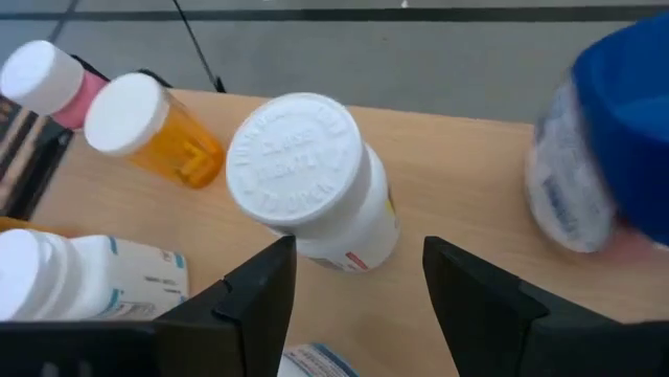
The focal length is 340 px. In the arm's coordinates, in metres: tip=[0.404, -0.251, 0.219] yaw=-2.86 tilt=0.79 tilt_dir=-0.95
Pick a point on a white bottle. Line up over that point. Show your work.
White bottle: pixel (314, 189)
Spot straight below the gripper: (398, 276)
Error right in the picture ≈ -0.009 m
Error up in the picture ≈ 0.013 m
Picture right, in the arm's axes = (cos(yaw), sin(yaw)) = (cos(-2.86), sin(-2.86)) = (-0.961, -0.278)
Picture up, in the arm's axes = (-sin(yaw), cos(yaw)) = (0.278, -0.961)
Move = error right × picture right + error up × picture up = -0.009 × (-0.961, -0.278) + 0.013 × (0.278, -0.961) = (0.012, -0.010) m
Goal = tip + move = (0.404, -0.251) + (0.012, -0.010) = (0.416, -0.261) m
Length of the move = √(0.012² + (-0.010)²) = 0.016 m
Lined up before the move (within 0.02 m)? 0.016 < 0.02, so yes
